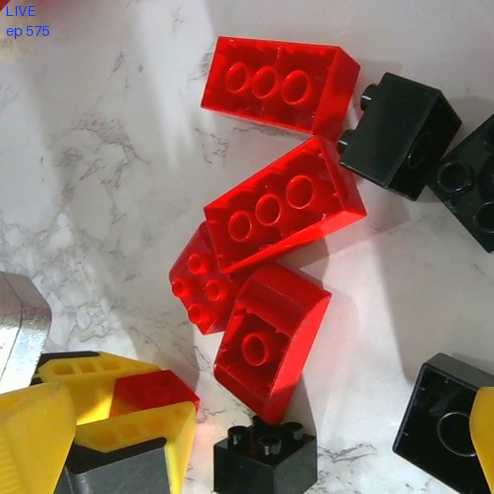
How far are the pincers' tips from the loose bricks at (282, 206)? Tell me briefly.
roughly 8.4 centimeters
